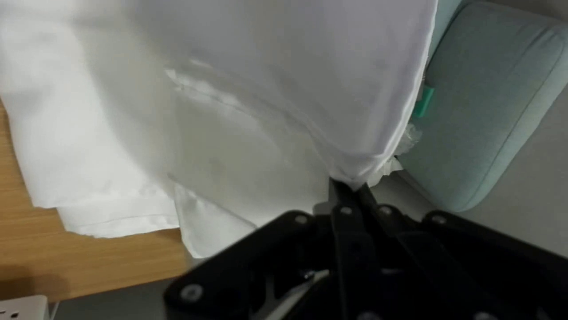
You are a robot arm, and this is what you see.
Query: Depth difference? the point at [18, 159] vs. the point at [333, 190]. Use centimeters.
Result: 16 cm
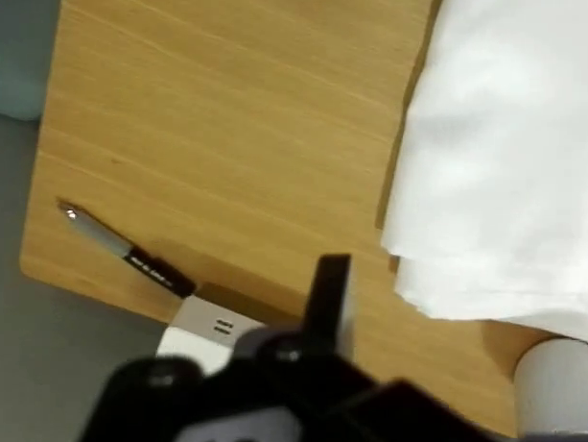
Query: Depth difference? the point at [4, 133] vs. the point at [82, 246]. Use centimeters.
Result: 24 cm
